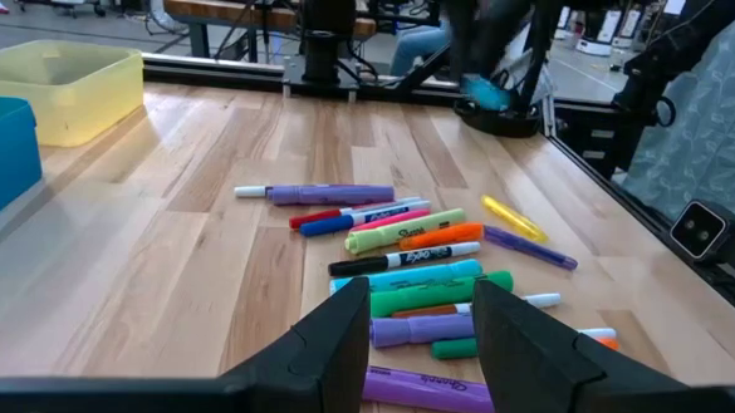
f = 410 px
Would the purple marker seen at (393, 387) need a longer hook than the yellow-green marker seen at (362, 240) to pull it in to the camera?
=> no
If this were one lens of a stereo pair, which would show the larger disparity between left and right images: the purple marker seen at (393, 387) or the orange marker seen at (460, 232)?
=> the purple marker
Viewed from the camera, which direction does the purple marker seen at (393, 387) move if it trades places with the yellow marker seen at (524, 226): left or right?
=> right
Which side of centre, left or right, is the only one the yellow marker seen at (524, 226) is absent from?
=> left
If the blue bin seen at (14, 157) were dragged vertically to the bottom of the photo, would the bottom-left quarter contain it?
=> yes
